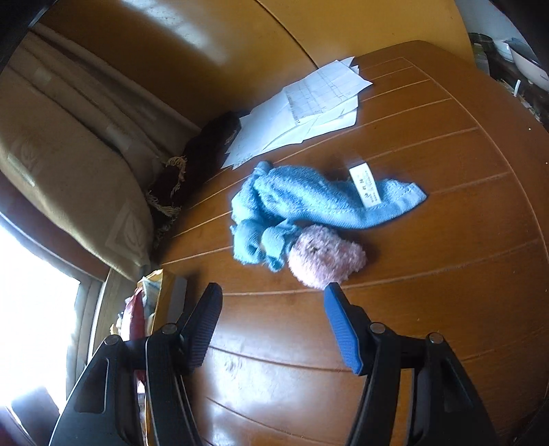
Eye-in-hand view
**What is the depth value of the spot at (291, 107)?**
0.352 metres

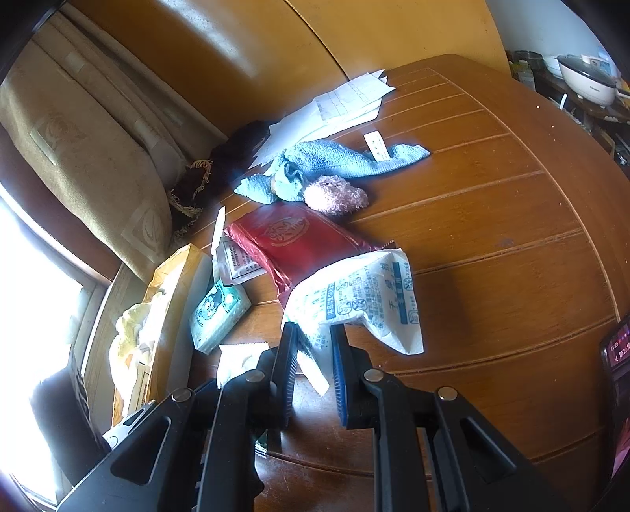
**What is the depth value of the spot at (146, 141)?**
0.411 metres

